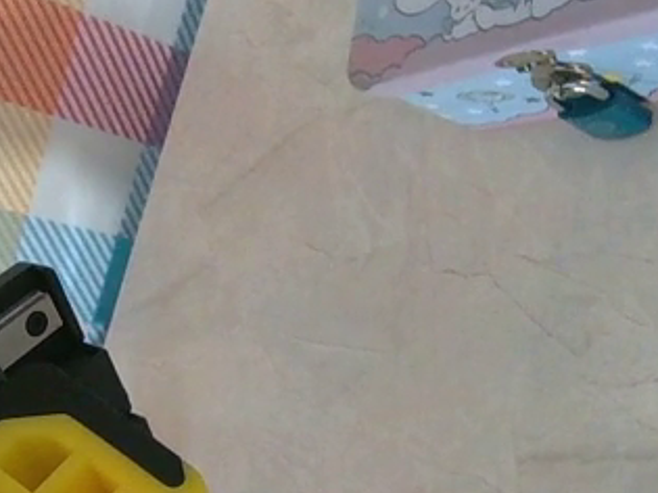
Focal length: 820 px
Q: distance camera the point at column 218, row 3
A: Looks like 651 mm.
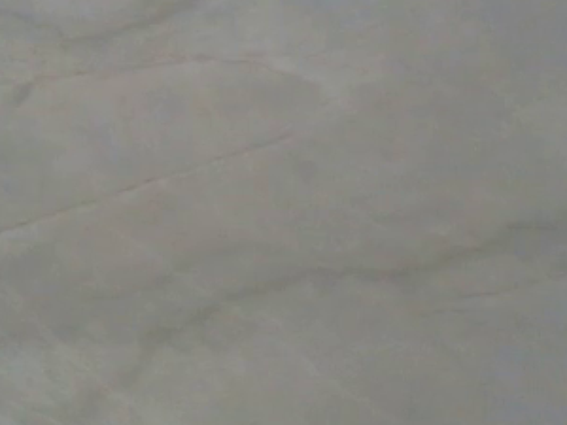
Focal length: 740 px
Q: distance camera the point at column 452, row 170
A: Looks like 240 mm.
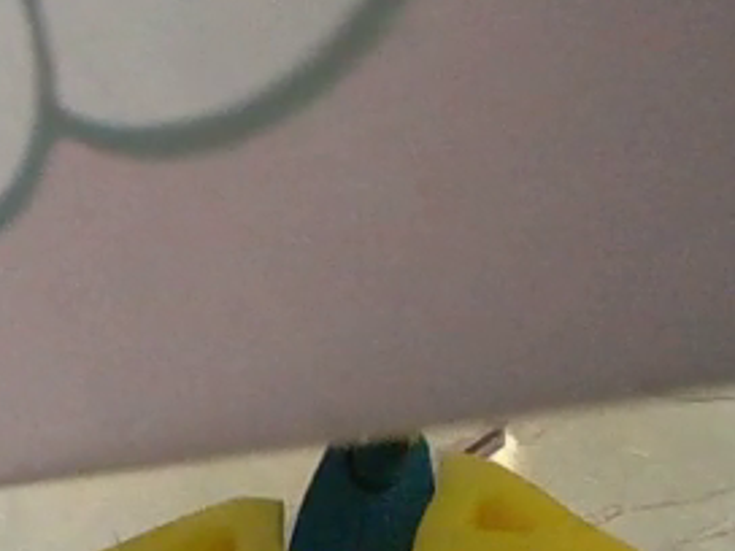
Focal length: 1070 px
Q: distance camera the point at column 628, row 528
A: Looks like 130 mm.
